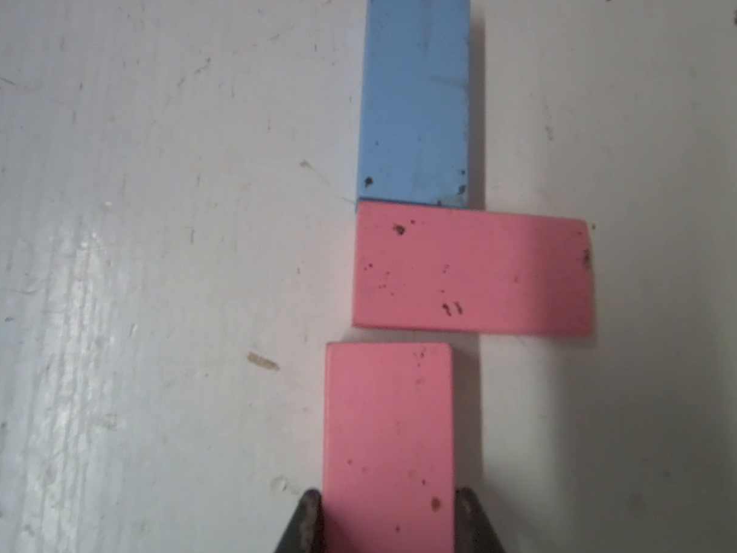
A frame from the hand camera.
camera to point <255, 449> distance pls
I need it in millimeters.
Approx. 101 millimeters.
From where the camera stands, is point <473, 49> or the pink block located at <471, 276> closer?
The pink block located at <471, 276>.
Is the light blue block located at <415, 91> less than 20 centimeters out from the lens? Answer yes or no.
Yes.
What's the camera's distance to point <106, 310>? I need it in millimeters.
Approx. 103 millimeters.
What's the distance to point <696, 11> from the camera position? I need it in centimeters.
Approx. 13.5 centimeters.
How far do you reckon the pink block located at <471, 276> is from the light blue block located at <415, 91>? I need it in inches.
Approx. 1.9 inches.
